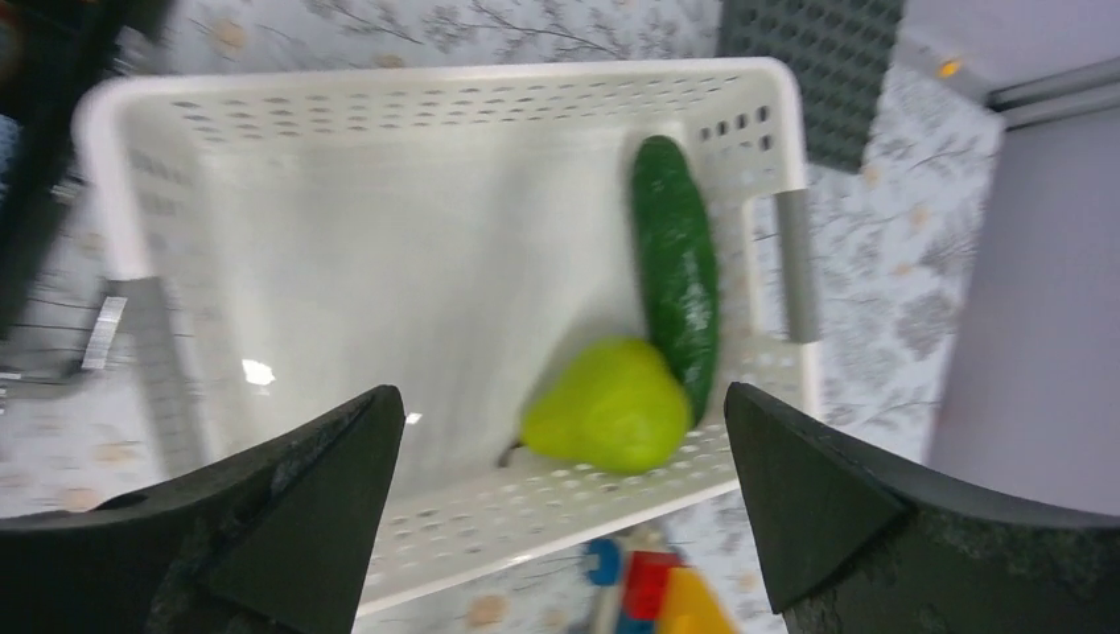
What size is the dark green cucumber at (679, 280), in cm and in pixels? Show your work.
Physical size ≈ 16.3 cm
Opposite edges: (661, 136), (697, 421)
Size in pixels = √((697 − 661)² + (421 − 136)²) = 287 px
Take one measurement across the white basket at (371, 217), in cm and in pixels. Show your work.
Physical size ≈ 21.1 cm
Opposite edges: (440, 69), (458, 582)
Size in pixels = √((458 − 440)² + (582 − 69)²) = 513 px
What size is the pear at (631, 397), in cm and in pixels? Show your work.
Physical size ≈ 7.2 cm
Opposite edges: (569, 460), (666, 363)
Size in pixels = √((666 − 569)² + (460 − 363)²) = 137 px
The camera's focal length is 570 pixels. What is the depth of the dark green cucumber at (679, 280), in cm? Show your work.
Depth = focal length × physical size / size in pixels = 570 × 16.3 / 287 = 32.4 cm
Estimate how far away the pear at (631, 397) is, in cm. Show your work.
Depth = focal length × physical size / size in pixels = 570 × 7.2 / 137 = 30.0 cm
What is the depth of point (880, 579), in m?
0.08
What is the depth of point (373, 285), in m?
0.30
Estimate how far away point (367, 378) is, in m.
0.30
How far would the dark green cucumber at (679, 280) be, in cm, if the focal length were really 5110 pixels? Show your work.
Depth = focal length × physical size / size in pixels = 5110 × 16.3 / 287 = 290.2 cm
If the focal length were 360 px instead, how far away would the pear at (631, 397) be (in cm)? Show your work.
Depth = focal length × physical size / size in pixels = 360 × 7.2 / 137 = 18.9 cm
